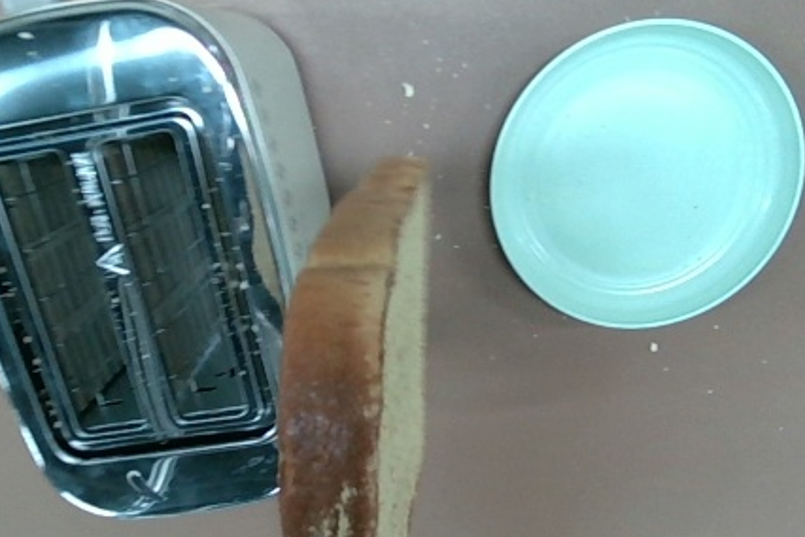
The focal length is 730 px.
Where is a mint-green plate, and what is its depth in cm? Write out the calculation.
Pixel: (647, 178)
Endpoints: (492, 173), (804, 173)
Apparent span = 804 - 492 = 312 px
Physical span: about 19.8 cm
Distance from the camera = focal length * physical span / apparent span = 730 * 19.8 / 312 = 46.3 cm
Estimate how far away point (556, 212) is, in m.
0.493
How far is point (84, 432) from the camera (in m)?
0.364
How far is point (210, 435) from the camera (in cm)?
36.3
